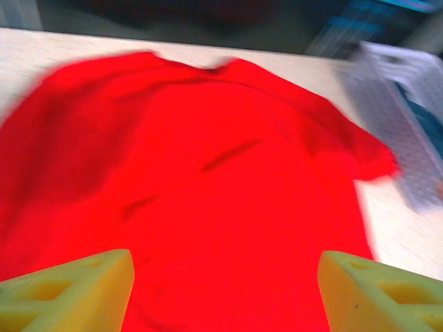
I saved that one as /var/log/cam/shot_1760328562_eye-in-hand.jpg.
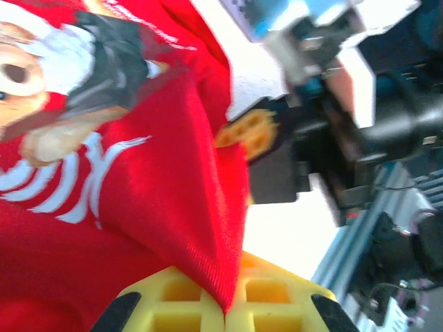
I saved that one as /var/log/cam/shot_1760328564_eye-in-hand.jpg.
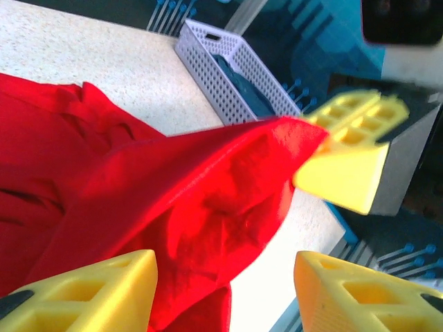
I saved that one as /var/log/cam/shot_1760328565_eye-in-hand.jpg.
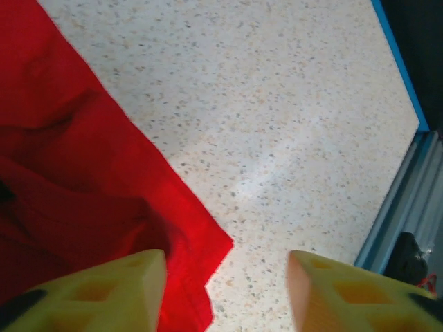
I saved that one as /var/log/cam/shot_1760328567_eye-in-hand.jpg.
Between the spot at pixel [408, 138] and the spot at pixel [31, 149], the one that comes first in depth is the spot at pixel [31, 149].
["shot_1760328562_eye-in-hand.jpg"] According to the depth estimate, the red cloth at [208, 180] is 33.6 centimeters from the camera.
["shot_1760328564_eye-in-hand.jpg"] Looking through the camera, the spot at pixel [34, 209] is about 16.5 centimeters away.
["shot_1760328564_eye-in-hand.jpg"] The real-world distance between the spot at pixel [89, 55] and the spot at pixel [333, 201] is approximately 24.7 centimeters.
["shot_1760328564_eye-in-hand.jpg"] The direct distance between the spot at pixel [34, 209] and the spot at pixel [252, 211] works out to 22.7 centimeters.
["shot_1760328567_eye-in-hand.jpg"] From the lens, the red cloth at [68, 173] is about 12.7 centimeters away.
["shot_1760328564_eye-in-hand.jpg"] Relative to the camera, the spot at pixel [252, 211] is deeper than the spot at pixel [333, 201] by 16.5 centimeters.
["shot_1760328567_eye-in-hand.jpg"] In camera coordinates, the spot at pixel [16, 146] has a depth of 11.9 centimeters.
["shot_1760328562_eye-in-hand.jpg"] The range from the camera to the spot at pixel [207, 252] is 30.1 centimeters.
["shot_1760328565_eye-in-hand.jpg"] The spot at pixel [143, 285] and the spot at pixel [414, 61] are 17.3 centimeters apart.
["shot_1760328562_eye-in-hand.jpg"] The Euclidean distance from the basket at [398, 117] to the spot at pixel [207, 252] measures 41.7 centimeters.
